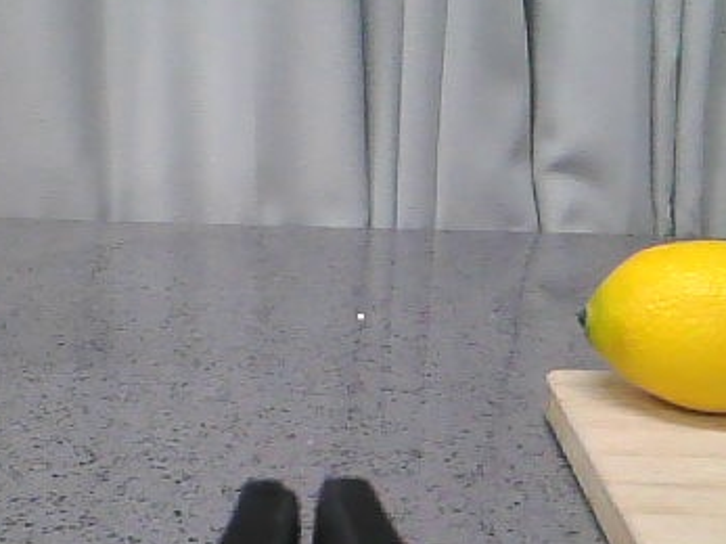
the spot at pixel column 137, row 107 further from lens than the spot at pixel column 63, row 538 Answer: Yes
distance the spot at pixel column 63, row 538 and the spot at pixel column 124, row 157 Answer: 44.6 centimeters
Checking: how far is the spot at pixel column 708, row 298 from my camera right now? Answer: 37.6 centimeters
